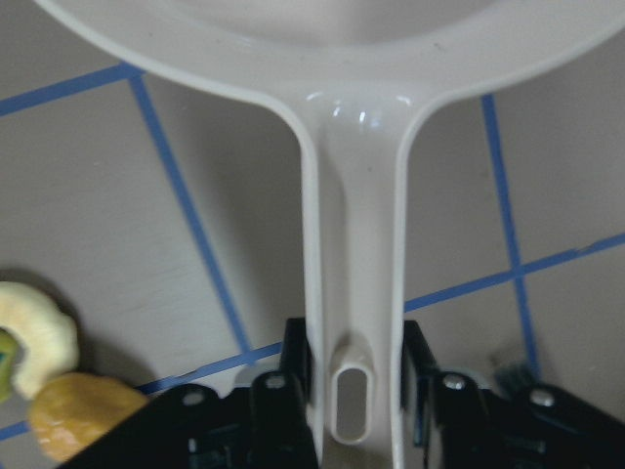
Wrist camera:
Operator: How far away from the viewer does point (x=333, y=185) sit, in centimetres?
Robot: 14.6
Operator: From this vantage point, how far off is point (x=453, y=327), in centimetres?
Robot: 38.1
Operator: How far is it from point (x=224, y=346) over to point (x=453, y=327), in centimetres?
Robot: 19.1
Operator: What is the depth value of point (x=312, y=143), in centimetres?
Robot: 13.4
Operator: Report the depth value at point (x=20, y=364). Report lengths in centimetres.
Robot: 33.2
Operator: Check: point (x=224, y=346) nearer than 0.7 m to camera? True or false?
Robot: True
